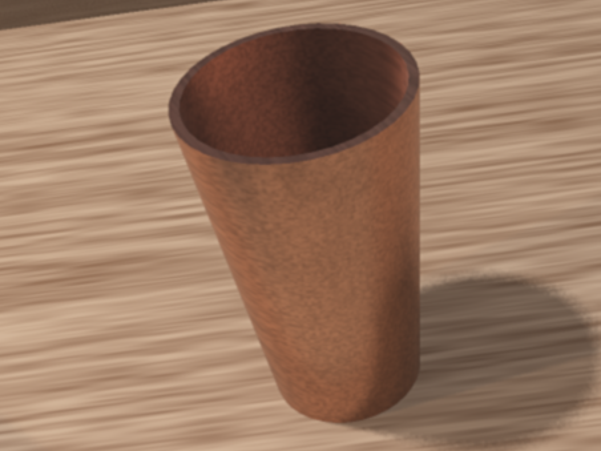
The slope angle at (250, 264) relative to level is 84 degrees.
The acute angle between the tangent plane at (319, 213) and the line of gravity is 5 degrees.
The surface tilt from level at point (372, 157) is 85 degrees.
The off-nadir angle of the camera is 51 degrees.
